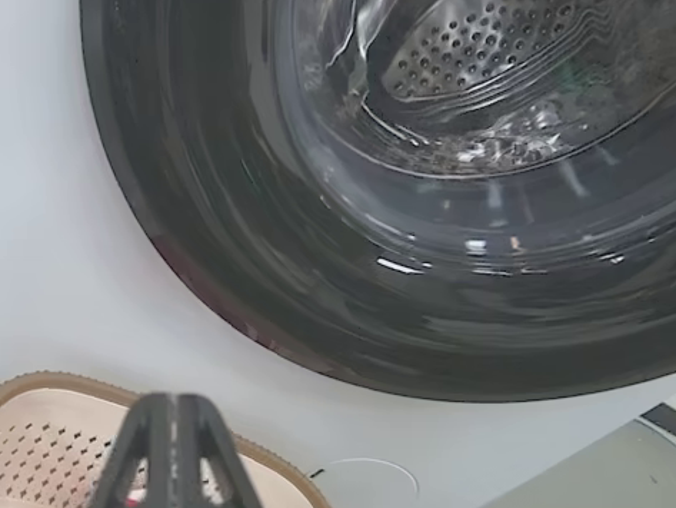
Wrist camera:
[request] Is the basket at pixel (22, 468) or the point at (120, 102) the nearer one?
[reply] the point at (120, 102)
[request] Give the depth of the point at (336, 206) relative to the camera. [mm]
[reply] 462 millimetres
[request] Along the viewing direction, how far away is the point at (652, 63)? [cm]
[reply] 46.9 centimetres
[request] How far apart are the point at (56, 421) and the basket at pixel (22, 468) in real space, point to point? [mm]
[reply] 48 millimetres
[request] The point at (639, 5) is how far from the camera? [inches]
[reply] 17.6 inches
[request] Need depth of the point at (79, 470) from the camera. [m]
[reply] 0.491 metres
